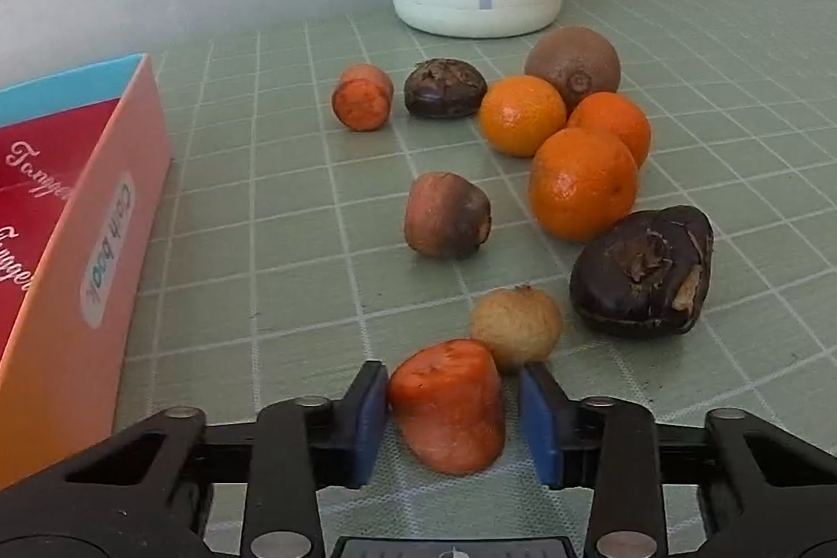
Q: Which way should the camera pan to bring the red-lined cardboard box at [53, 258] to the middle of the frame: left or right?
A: left
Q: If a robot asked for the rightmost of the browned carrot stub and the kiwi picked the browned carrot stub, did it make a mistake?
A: yes
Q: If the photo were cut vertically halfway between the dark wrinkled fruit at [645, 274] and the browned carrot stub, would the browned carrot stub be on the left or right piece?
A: left
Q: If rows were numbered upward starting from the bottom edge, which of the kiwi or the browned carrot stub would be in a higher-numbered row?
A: the kiwi
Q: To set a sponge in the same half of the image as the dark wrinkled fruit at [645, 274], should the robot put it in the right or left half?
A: right
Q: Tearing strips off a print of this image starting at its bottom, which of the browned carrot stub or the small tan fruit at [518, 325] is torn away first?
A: the small tan fruit
